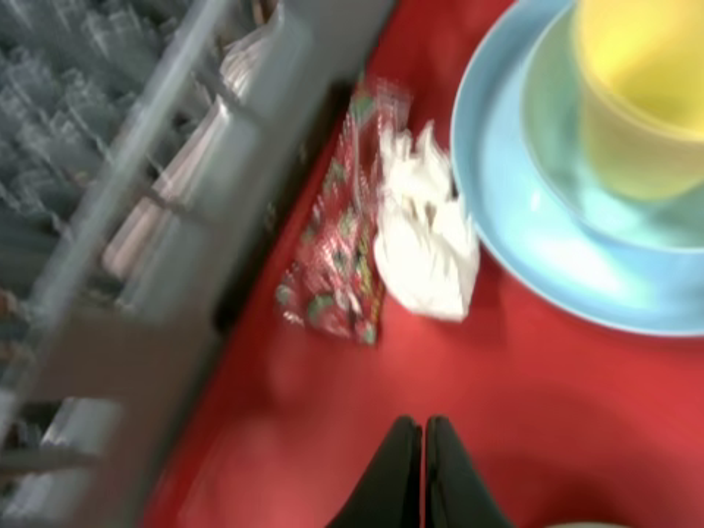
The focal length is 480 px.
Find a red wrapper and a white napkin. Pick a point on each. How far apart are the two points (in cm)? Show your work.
Red wrapper: at (329, 294), depth ≈ 23.6 cm
White napkin: at (427, 250), depth ≈ 20.1 cm
Difference across the image ≈ 5.3 cm
Depth difference = 23.6 - 20.1 = 3.5 cm
Total distance = sqrt(difference across the image^2 + depth difference^2) = sqrt(5.3^2 + 3.5^2) = 6.4 cm
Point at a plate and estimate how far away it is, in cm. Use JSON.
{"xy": [596, 277], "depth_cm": 21.4}
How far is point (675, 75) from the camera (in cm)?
16.0
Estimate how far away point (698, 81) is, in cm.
15.8
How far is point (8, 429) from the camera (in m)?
0.164
